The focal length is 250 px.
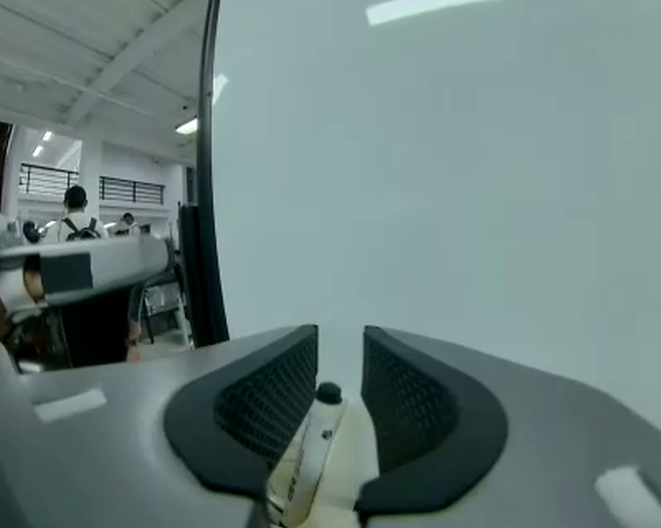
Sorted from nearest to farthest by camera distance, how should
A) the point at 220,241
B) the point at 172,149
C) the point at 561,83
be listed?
1. the point at 561,83
2. the point at 220,241
3. the point at 172,149

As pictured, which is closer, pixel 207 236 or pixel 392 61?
pixel 392 61

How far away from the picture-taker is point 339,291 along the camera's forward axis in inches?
7.21

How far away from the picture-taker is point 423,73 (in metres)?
0.133

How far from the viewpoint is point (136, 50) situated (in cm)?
118.8

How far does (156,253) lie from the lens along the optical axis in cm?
14.5

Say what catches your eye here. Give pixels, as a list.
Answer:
- black cap (329, 393)
- small cream box (332, 499)

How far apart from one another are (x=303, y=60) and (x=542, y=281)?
0.804 ft

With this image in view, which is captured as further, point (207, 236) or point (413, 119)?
point (207, 236)

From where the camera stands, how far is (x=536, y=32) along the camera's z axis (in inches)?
3.75

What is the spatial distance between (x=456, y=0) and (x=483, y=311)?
0.233 m

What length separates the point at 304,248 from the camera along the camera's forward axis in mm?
188

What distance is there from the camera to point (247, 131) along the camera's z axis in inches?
7.48

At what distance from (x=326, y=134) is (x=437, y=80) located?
0.090m

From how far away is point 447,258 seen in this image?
0.501 feet

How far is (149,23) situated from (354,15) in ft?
7.190

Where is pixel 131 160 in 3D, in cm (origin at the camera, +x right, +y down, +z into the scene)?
(-285.7, -131.9, 282.2)

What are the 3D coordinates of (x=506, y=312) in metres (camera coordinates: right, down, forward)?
(0.114, 0.036, 0.144)
